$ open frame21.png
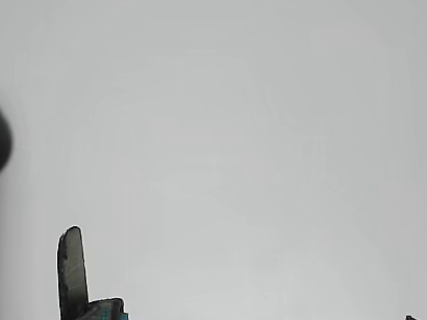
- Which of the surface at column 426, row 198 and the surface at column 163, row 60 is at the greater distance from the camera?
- The surface at column 163, row 60
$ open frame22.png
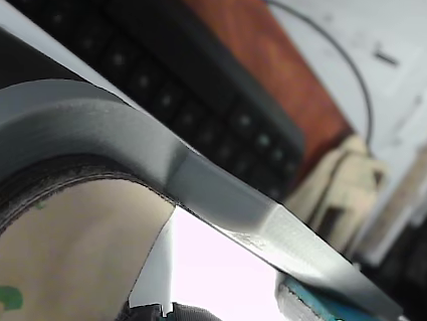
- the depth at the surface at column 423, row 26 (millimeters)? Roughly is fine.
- 1726 millimetres
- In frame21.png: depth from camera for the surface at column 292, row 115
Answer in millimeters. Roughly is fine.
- 313 millimetres
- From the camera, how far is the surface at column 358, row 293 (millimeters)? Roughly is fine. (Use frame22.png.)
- 155 millimetres
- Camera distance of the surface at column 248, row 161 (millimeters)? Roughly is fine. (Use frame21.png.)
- 306 millimetres
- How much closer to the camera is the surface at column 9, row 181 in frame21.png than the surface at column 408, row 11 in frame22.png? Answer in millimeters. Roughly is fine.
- 1428 millimetres
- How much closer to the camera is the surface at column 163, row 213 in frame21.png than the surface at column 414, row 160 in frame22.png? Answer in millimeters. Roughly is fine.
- 1302 millimetres
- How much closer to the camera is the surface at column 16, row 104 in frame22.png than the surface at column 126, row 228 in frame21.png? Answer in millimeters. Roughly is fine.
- 199 millimetres
